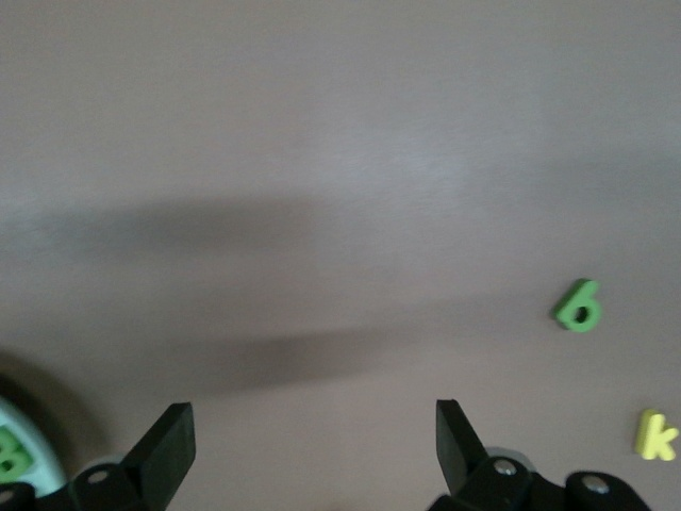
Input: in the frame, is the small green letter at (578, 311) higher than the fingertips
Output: yes
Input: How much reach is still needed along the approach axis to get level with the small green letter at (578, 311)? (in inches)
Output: 4.1 inches
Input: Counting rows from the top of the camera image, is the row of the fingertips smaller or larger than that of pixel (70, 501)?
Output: smaller
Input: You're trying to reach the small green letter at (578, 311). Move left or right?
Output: right
